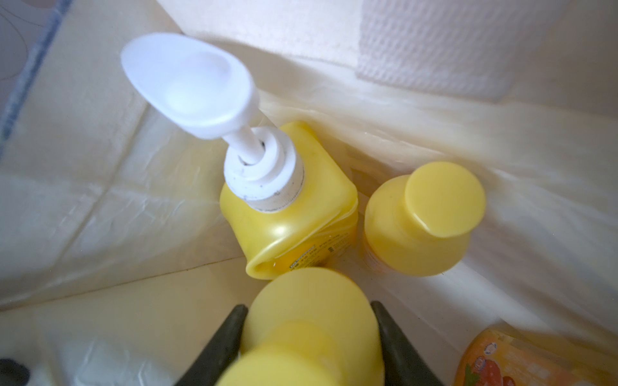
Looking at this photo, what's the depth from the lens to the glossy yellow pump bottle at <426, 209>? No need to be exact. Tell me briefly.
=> 8 cm.
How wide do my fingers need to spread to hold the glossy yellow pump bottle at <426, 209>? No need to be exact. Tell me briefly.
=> About 6 cm across.
